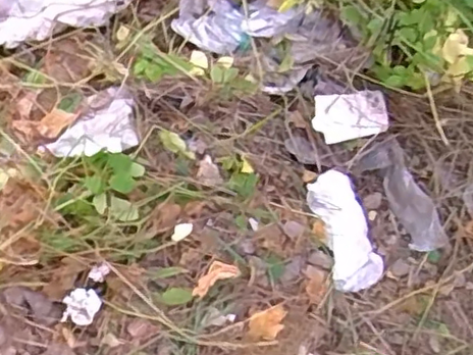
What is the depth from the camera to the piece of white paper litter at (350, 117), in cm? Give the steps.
Edge pixels: (311, 121), (388, 113)
Real span parallel to the image plane ≈ 11.5 cm
Span in pixels = √((388 − 311)² + (121 − 113)²) = 77 px
Focal length ≈ 640 px
Distance from the camera = focal length × real span ÷ span in pixels = 640 × 11.5 ÷ 77 = 95.6 cm
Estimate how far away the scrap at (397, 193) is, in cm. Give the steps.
Edge pixels: (368, 148), (445, 246)
Real span parallel to the image plane ≈ 18.6 cm
Span in pixels = √((445 − 368)² + (246 − 148)²) = 125 px
Distance from the camera = focal length × real span ÷ span in pixels = 640 × 18.6 ÷ 125 = 95.2 cm
